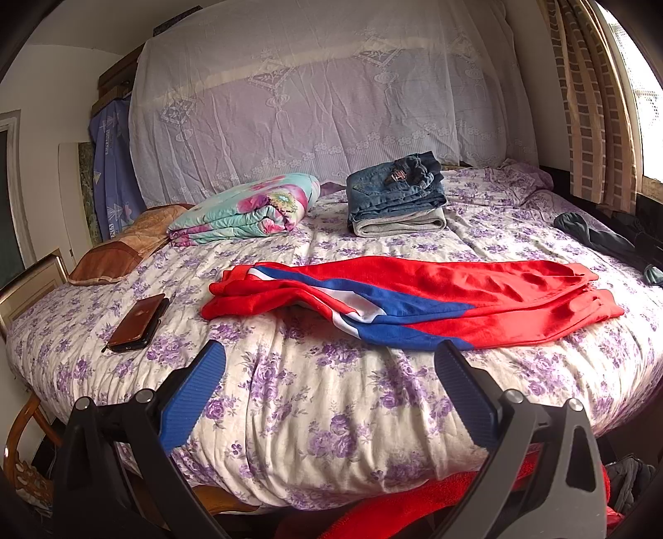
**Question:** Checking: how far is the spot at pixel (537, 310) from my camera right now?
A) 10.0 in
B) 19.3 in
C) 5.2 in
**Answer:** A

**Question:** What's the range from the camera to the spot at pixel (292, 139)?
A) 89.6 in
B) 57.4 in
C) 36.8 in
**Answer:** C

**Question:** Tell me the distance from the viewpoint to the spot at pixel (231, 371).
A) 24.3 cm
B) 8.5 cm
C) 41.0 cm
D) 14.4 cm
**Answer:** A

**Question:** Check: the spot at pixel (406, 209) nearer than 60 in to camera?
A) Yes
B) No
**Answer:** A

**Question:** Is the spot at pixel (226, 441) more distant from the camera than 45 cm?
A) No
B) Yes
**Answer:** A

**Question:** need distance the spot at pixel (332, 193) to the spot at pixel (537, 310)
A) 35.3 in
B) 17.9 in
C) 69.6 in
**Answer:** A

